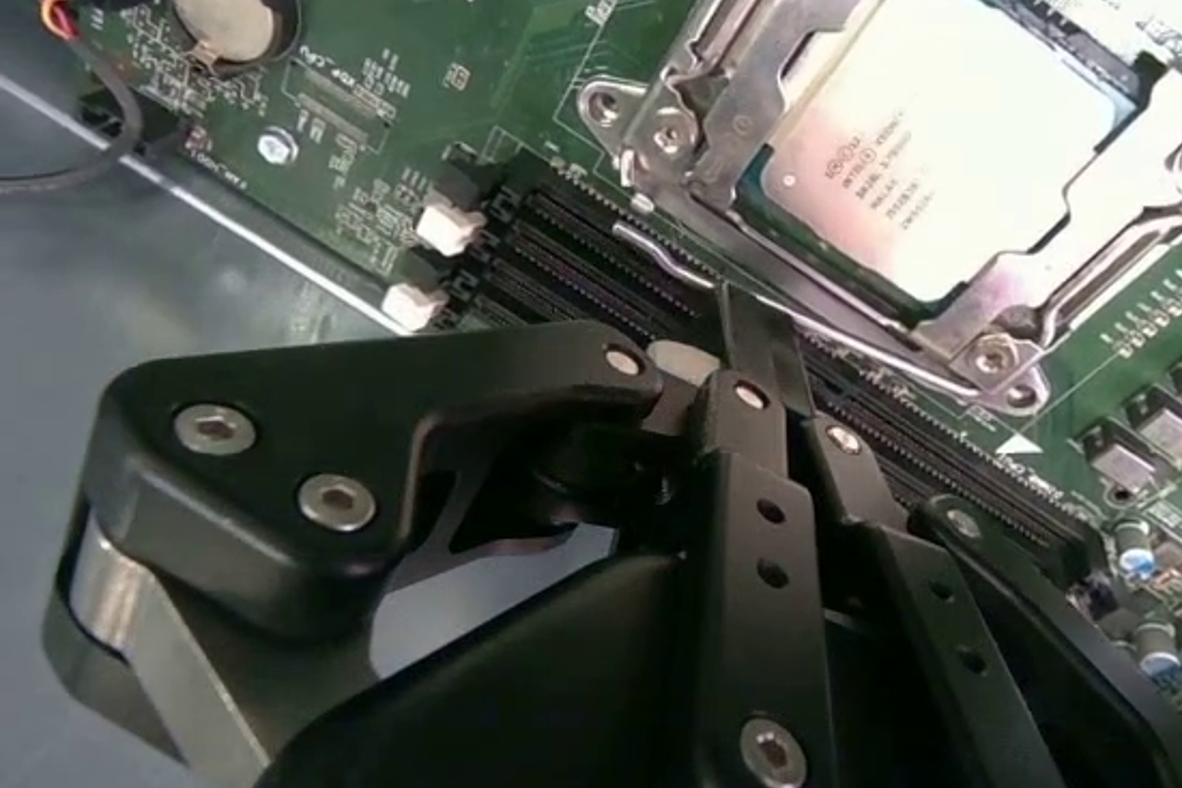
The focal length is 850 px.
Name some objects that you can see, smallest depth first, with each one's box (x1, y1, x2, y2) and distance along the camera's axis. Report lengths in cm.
black memory slot: [460, 180, 1100, 584]; 16.6 cm
silver capacitor: [1113, 520, 1156, 578]; 16.9 cm
silver capacitor: [1133, 621, 1182, 678]; 18.4 cm

